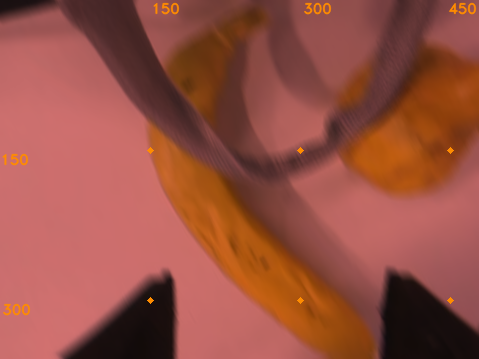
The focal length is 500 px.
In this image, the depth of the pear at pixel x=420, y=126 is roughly 219 mm.
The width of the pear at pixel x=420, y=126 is 39 mm.
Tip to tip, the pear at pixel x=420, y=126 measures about 71 mm.
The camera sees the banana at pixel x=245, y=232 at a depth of 237 mm.
